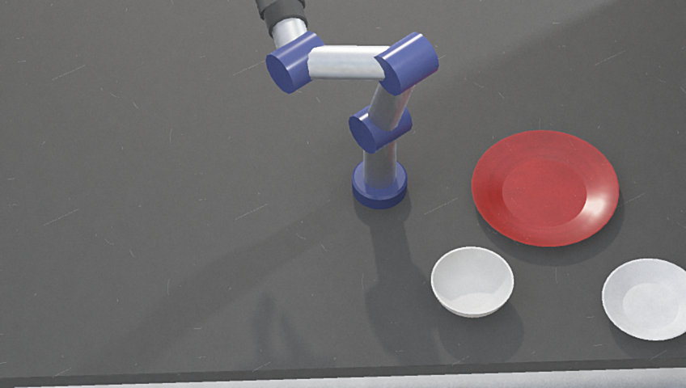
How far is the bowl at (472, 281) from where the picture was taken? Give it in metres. Its depth is about 3.93m.
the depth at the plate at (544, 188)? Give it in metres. That's 4.05m.
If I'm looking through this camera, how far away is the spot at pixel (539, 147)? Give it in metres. 4.10m, roughly.
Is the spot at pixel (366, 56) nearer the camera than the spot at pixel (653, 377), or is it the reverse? That would be the spot at pixel (366, 56).
